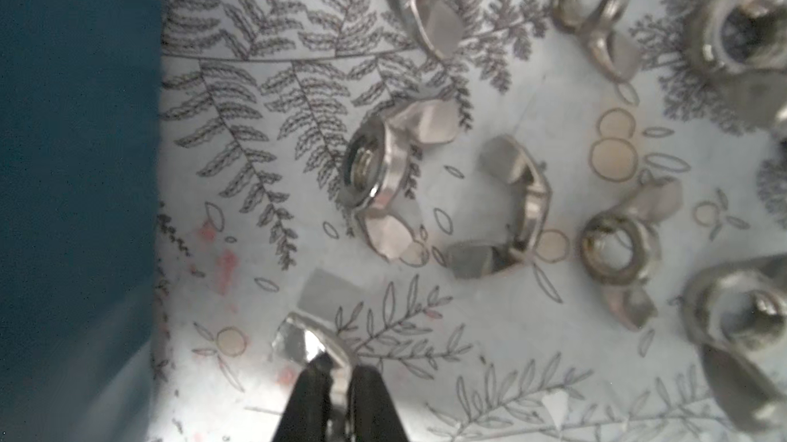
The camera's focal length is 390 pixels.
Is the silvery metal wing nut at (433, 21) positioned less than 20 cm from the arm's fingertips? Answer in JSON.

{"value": true}

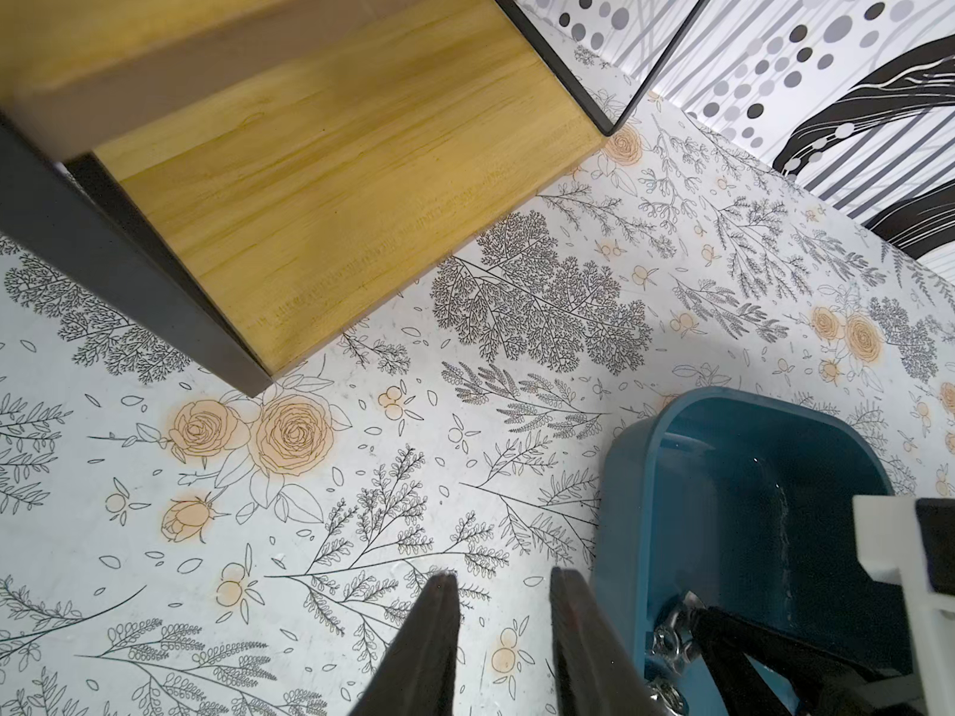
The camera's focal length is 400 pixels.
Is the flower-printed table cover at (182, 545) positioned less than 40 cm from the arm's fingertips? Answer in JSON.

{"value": true}

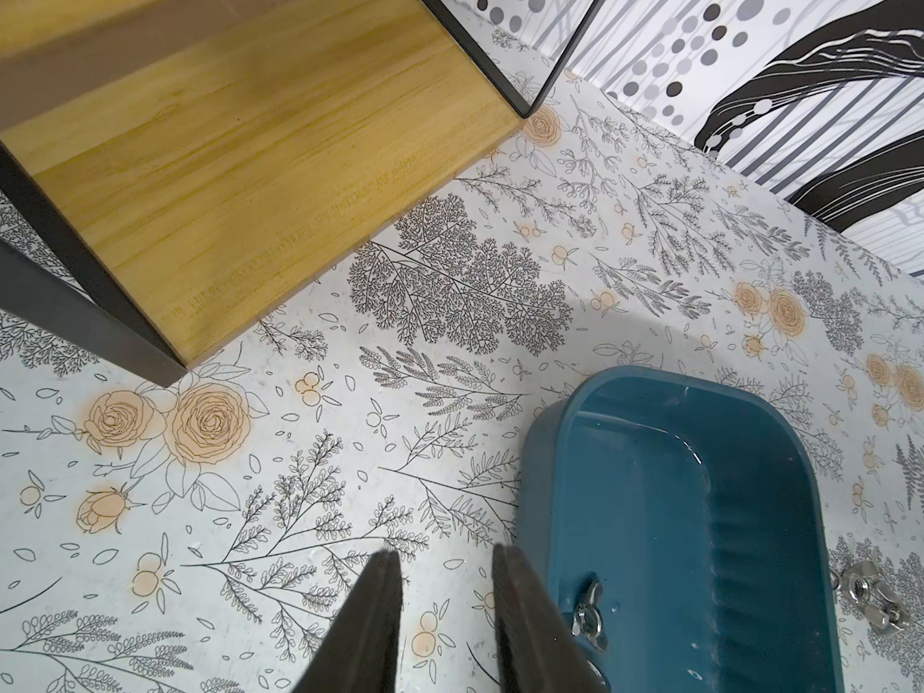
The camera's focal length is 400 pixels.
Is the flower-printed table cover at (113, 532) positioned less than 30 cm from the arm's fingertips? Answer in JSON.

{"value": true}

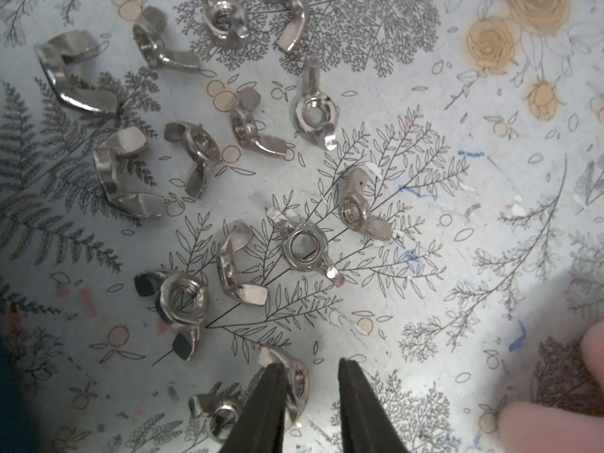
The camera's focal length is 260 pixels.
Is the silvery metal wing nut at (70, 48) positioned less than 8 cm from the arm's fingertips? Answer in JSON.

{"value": false}

